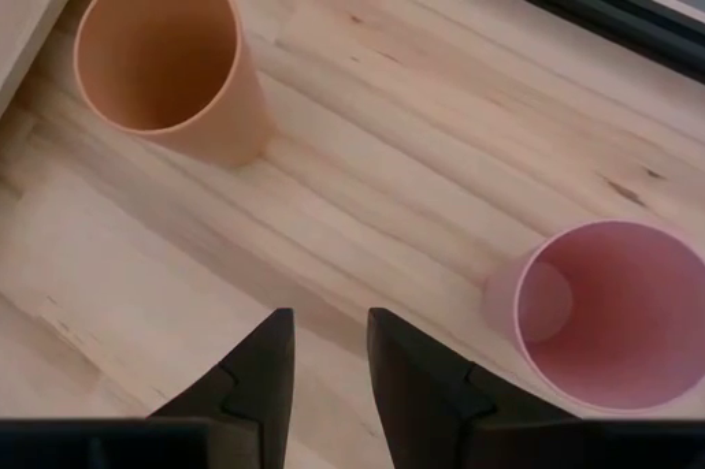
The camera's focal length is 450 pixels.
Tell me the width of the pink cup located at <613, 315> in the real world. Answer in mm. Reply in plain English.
It measures about 103 millimetres.
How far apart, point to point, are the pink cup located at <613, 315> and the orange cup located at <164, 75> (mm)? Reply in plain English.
295 millimetres
